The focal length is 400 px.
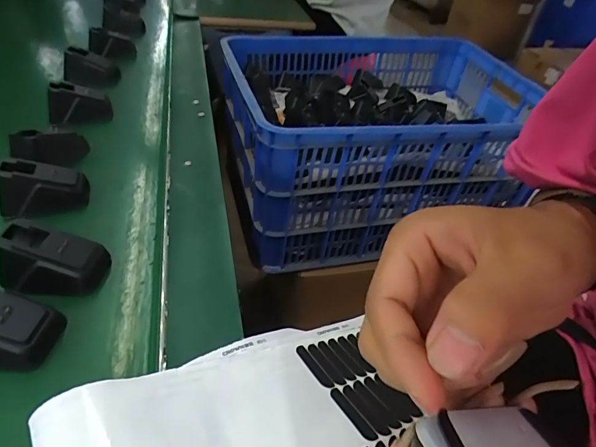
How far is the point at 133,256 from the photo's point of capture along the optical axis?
323 mm

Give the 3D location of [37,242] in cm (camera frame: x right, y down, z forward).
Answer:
(-18.9, 1.4, 28.7)

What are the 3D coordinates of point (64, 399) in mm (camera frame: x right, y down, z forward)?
(-116, 87, 197)

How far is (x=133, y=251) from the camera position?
32.7 cm

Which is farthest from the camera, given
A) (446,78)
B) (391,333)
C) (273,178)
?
(446,78)

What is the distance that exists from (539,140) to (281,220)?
0.41 meters

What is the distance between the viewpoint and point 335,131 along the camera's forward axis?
22.20 inches

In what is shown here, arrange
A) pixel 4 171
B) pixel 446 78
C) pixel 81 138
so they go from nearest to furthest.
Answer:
1. pixel 4 171
2. pixel 81 138
3. pixel 446 78

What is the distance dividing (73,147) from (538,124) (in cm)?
43.8

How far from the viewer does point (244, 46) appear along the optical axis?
0.82 metres

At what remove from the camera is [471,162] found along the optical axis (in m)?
0.69

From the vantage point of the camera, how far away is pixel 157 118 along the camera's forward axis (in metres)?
0.50

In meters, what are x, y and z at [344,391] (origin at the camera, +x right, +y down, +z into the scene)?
(0.029, 0.103, 0.243)

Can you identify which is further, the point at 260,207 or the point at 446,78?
the point at 446,78

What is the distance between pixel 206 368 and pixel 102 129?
14.66 inches

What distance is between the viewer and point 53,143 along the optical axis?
0.39m

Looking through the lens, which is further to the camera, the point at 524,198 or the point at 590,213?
the point at 524,198

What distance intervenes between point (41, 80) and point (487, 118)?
115.0 centimetres

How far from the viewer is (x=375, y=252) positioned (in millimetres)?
794

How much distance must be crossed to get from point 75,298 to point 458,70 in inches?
37.56

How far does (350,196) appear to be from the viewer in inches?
26.73

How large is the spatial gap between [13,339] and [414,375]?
0.23 meters

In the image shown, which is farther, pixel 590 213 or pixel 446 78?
pixel 446 78
